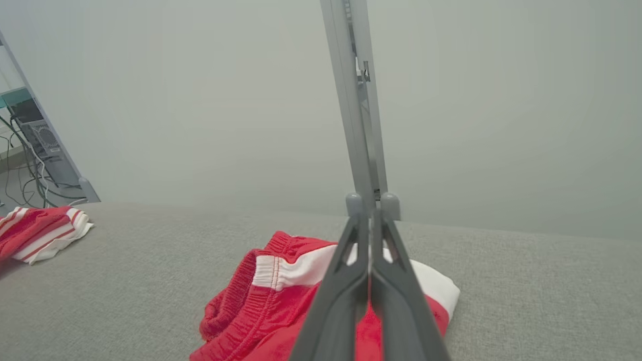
true distance the surface at <495, 91> to the surface at <127, 217> (centimetres)	57.6
farther one between the surface at <62, 103> and the surface at <44, 249>	surface at <62, 103>
the surface at <181, 36>/the surface at <495, 91> farther from lens	surface at <181, 36>
the surface at <127, 217> z distance from camera (centimetres)	51.4
closest between the surface at <68, 213> and the surface at <28, 5>	surface at <68, 213>
3D distance between the surface at <44, 249> and the surface at <28, 5> (centimetres)	74.0
distance from the surface at <62, 103> to the surface at <68, 213> (centimetres)	62.9
